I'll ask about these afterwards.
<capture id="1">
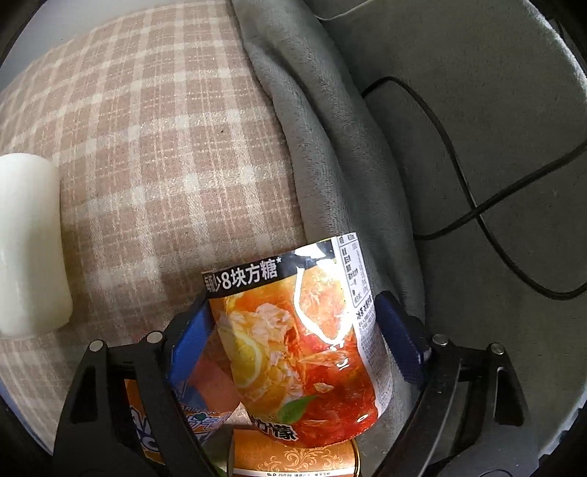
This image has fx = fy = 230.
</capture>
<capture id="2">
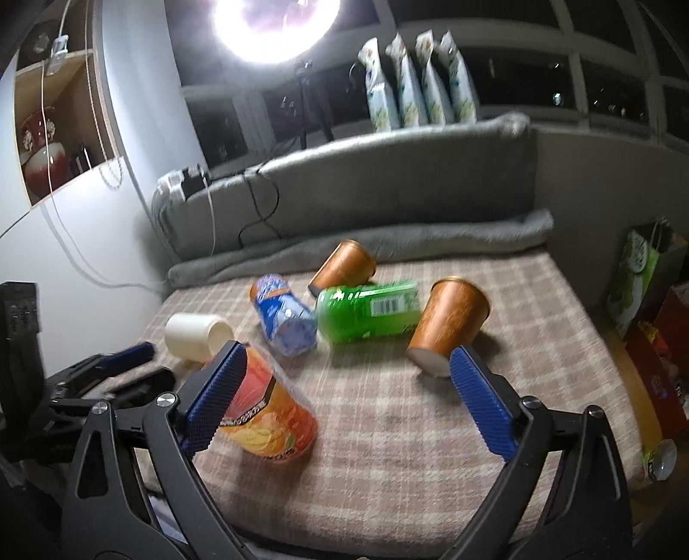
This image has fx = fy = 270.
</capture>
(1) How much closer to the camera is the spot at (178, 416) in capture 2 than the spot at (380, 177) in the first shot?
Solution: 0.047 m.
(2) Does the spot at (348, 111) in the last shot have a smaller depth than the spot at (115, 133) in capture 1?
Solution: No.
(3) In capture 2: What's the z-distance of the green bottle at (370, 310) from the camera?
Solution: 0.279 m.
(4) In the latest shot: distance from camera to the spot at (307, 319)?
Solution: 0.301 m.
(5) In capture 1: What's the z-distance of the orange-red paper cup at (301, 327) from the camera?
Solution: 0.070 m.
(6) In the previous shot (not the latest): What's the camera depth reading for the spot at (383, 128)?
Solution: 0.113 m.
